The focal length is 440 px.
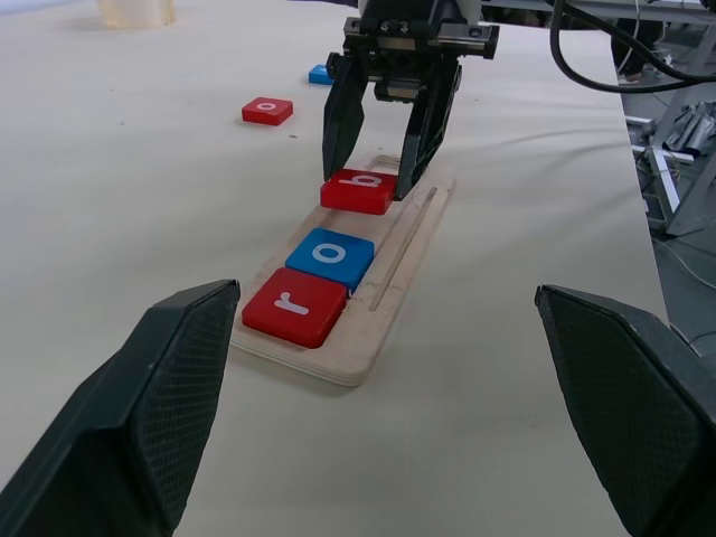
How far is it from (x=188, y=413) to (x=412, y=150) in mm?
162

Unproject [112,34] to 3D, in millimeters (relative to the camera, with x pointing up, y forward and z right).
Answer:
(275, 499, -285)

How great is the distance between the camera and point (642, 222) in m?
0.234

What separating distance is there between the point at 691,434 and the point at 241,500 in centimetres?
9.0

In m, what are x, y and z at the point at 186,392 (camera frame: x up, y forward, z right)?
(-0.019, 0.070, -0.028)

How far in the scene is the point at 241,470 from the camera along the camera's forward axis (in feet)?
0.366

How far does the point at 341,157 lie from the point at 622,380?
178mm

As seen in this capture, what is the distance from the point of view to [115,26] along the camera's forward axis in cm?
52.3

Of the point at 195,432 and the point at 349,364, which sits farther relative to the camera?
the point at 349,364

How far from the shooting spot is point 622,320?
73mm

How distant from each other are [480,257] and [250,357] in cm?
11.0

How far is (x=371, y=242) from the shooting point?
18.6 cm

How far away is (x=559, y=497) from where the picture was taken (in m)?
0.104

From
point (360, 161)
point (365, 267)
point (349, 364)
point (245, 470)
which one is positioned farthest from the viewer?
point (360, 161)

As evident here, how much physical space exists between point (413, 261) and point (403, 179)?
4.2 centimetres

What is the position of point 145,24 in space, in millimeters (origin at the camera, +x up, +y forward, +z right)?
(301, 525, -259)

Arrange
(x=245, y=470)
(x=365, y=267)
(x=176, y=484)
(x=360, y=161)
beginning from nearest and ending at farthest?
1. (x=176, y=484)
2. (x=245, y=470)
3. (x=365, y=267)
4. (x=360, y=161)

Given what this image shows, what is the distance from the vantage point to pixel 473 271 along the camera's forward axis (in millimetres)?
192

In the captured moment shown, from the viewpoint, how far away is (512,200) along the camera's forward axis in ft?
0.789

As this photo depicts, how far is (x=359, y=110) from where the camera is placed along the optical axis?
9.25 inches

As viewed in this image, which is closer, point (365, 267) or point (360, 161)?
point (365, 267)

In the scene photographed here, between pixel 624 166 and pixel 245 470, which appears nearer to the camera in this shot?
pixel 245 470

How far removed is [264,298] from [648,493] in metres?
0.122
